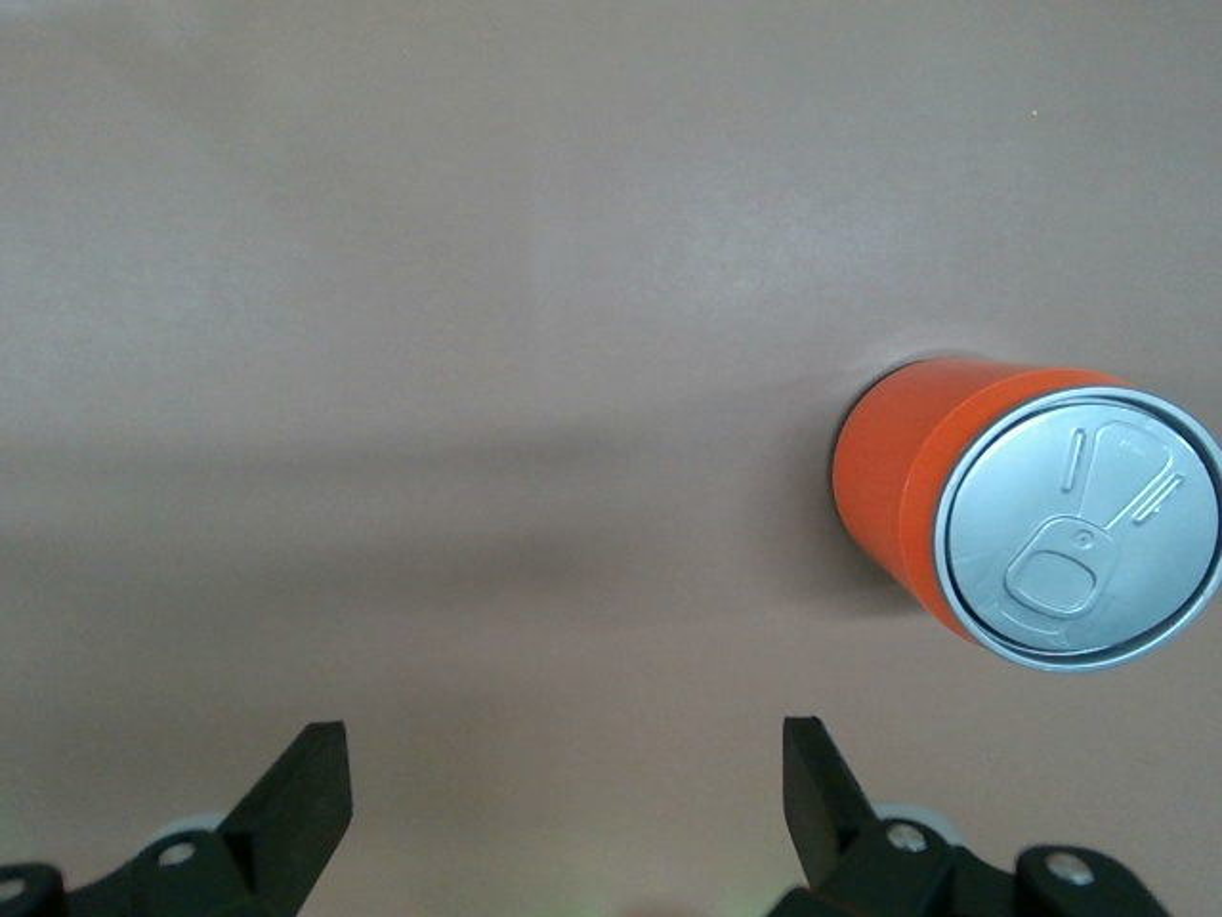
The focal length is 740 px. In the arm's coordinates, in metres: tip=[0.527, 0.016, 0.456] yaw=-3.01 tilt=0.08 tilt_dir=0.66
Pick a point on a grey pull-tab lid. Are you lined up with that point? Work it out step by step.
Grey pull-tab lid: at (1085, 532)
Where the gripper would land: (637, 446)
Gap right in the image ≈ 0.258 m
Gap up in the image ≈ -0.023 m
Image right, in the arm's axes = (cos(yaw), sin(yaw)) = (cos(-3.01), sin(-3.01)) = (-0.991, -0.131)
Image up, in the arm's axes = (-sin(yaw), cos(yaw)) = (0.131, -0.991)
Move = gap right × image right + gap up × image up = 0.258 × (-0.991, -0.131) + (-0.023) × (0.131, -0.991) = (-0.259, -0.011) m
New position = tip + move = (0.527, 0.016) + (-0.259, -0.011) = (0.268, 0.005) m
Distance to move = √((-0.259)² + (-0.011)²) = 0.259 m
Lined up (within 0.02 m)? 0.259 ≥ 0.02, so no
